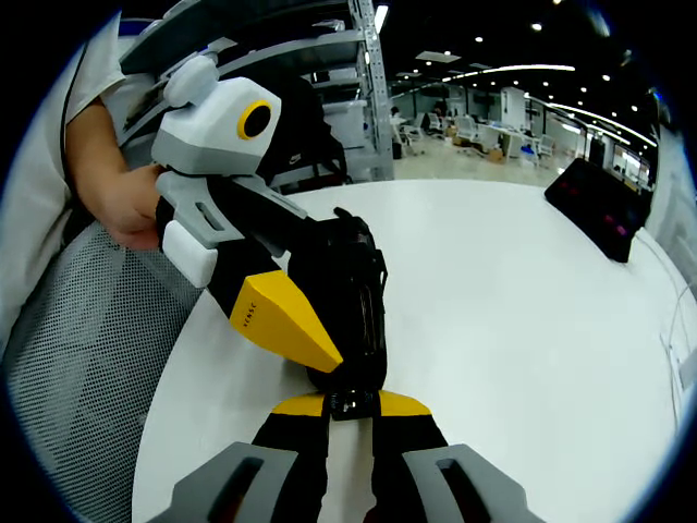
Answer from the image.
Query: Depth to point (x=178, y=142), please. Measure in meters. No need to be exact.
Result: 0.08 meters from the camera.
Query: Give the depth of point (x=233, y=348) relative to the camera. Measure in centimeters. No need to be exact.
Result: Roughly 17 centimeters.
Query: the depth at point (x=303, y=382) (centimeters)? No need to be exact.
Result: 14 centimeters or so.
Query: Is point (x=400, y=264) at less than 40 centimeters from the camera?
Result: Yes
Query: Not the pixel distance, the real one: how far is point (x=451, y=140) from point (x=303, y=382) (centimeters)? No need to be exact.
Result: They're about 513 centimeters apart.
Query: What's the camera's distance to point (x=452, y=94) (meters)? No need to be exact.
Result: Point (x=452, y=94) sits about 3.75 meters away.
